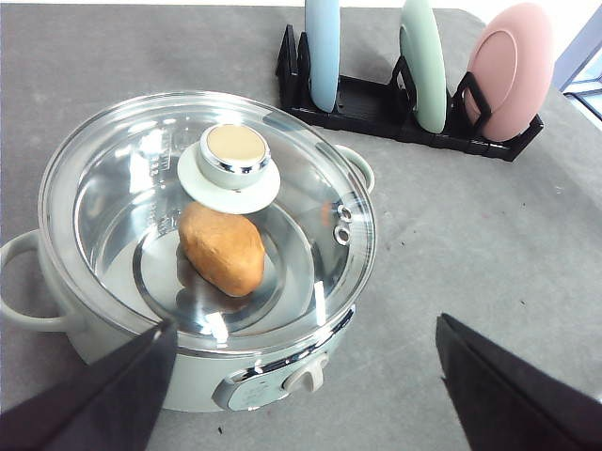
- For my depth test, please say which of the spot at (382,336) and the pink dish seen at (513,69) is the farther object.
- The pink dish seen at (513,69) is the more distant one.
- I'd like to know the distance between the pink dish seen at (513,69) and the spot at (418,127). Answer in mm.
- Looks like 149 mm.
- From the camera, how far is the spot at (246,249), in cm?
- 34.4 cm, roughly.
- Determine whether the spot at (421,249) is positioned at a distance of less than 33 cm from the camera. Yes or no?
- no
